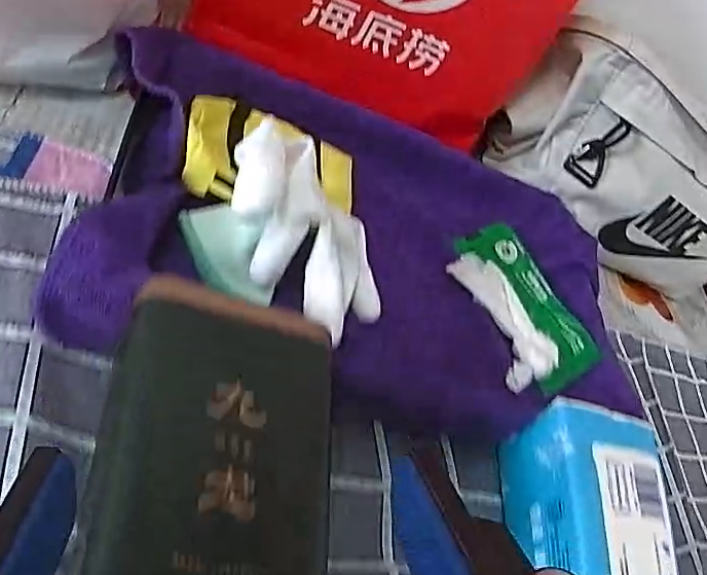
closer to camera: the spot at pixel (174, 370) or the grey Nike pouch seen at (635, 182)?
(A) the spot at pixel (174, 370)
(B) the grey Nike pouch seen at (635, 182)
A
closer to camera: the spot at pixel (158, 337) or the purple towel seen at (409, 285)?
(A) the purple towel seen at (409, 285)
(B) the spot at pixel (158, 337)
B
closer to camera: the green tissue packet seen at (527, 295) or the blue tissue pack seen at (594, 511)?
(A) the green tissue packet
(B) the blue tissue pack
B
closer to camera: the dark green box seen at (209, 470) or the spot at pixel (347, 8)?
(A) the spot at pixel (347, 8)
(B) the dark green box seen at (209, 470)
B
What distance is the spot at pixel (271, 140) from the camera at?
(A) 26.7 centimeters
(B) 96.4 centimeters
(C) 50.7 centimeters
A
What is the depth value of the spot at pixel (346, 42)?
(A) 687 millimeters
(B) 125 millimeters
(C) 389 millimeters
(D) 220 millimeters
C
